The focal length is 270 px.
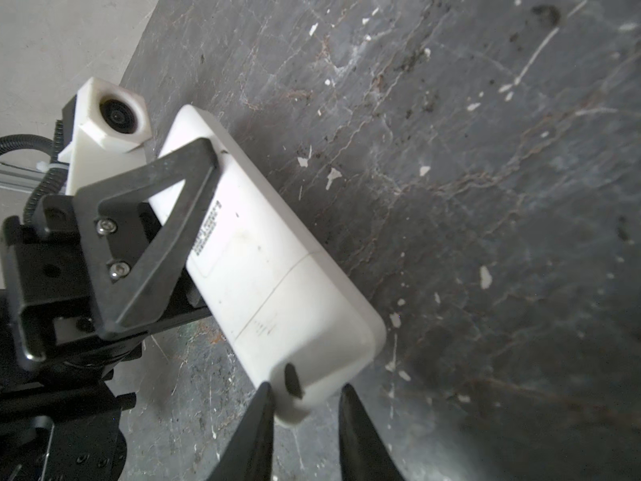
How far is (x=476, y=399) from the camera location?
0.096 metres

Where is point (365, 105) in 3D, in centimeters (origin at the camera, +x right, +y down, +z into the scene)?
(2.2, -6.3, 13.5)

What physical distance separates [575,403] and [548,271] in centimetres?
3.6

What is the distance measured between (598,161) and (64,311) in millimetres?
203

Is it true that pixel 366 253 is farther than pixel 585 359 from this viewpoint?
Yes

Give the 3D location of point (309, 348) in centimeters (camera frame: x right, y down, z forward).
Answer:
(-0.4, 3.3, 8.6)

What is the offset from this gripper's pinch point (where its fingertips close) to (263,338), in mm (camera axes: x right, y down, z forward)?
(-15, -18, 1)

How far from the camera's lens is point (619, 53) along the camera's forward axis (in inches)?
3.32

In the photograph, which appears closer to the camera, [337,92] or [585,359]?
[585,359]

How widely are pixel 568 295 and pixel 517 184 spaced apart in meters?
0.036

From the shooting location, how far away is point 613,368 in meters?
0.078

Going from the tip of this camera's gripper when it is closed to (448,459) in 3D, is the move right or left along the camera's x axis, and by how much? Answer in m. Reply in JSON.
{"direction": "right", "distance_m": 0.052}

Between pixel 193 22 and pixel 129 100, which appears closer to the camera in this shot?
pixel 129 100

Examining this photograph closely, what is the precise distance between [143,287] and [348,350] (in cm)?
8.5

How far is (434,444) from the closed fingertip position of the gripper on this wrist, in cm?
5.2

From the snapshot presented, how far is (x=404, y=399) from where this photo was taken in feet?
0.360

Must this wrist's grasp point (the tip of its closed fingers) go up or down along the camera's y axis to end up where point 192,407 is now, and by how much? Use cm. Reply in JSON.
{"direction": "down", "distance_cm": 6.9}

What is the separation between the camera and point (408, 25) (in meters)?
0.126

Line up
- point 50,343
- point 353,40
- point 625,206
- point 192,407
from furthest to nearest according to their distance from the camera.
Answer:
point 192,407 → point 353,40 → point 50,343 → point 625,206

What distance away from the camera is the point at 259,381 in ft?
0.317

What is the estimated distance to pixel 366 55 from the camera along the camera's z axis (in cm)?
13.8

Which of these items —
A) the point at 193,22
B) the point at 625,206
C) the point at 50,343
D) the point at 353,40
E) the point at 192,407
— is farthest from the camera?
the point at 193,22

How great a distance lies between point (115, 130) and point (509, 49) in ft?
0.649

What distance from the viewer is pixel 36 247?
11.0cm

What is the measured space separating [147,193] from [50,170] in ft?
0.329

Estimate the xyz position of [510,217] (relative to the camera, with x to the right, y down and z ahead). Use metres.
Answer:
(0.065, -0.007, 0.096)

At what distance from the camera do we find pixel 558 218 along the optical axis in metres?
0.088
